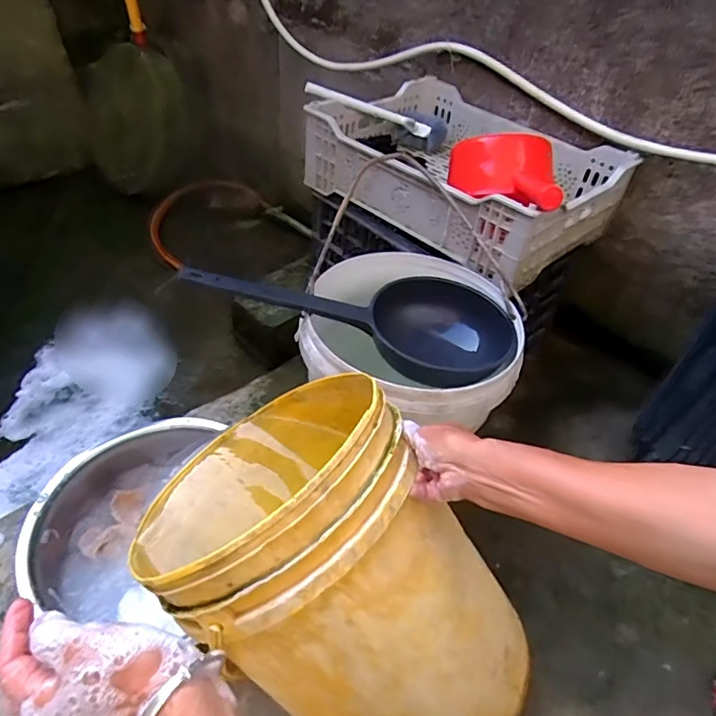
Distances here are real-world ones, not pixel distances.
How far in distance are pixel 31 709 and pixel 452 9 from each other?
1.251 m

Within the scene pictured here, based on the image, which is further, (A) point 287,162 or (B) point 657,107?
(A) point 287,162

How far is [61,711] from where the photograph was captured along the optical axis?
0.267 meters

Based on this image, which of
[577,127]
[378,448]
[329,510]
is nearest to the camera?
[329,510]

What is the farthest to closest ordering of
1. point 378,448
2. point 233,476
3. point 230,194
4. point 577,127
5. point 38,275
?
point 230,194
point 38,275
point 577,127
point 233,476
point 378,448

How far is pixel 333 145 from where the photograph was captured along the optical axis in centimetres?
101.3

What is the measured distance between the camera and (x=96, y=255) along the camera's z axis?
1.518 metres

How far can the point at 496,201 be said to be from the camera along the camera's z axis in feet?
2.690

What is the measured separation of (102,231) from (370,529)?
1504 mm

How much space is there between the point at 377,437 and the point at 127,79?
72.38 inches

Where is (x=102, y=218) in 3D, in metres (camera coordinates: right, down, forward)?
(-0.812, -0.443, 1.673)

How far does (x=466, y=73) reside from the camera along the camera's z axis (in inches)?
45.19

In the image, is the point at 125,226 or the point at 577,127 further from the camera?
the point at 125,226

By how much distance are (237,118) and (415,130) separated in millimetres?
864

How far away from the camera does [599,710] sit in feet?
2.417

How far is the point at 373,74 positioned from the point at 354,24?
12.3 cm

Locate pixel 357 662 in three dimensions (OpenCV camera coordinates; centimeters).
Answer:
(0.0, 26.8, 46.4)

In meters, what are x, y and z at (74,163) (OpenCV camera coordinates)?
(-1.121, -0.769, 2.082)

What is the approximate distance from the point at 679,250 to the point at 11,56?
83.79 inches

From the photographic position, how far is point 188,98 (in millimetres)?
1808

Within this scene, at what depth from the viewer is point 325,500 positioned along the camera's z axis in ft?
1.417

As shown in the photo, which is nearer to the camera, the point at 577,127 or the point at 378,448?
the point at 378,448

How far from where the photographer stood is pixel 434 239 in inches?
37.39
